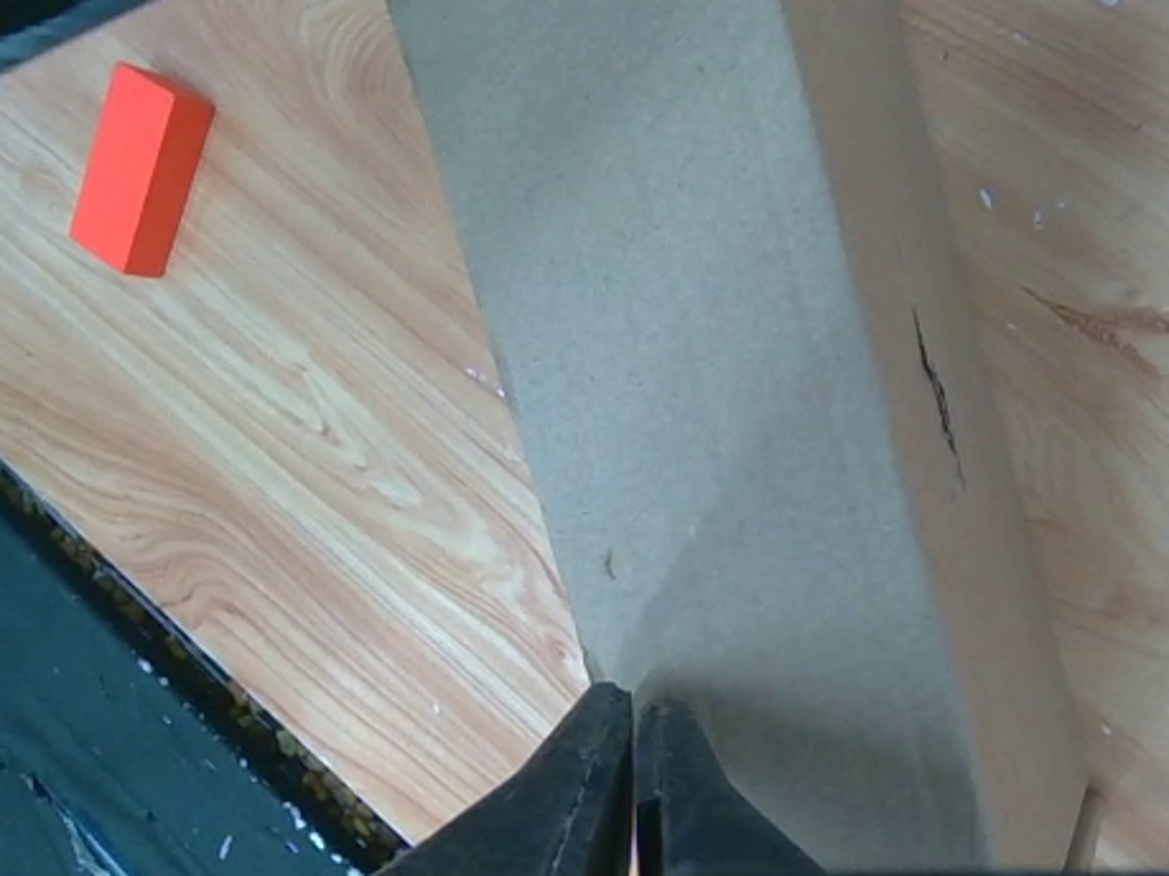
Depth reading at the small orange block, in m?
The distance between the camera and the small orange block comes out to 0.28 meters.
What's the end-to-end length of the small orange block, in m?
End to end, the small orange block spans about 0.05 meters.
i wonder if the small orange block is wider than 0.011 meters
True or false?
true
